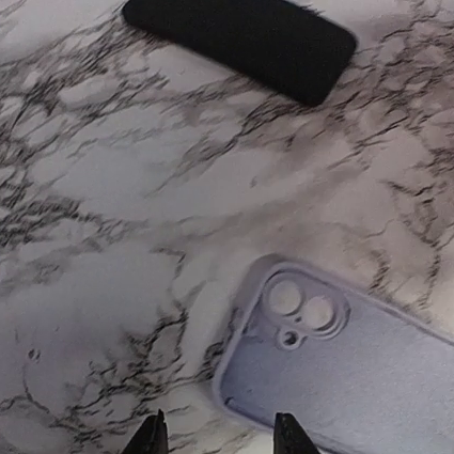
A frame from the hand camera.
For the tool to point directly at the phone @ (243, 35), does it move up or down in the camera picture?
Up.
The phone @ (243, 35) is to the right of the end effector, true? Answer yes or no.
Yes.
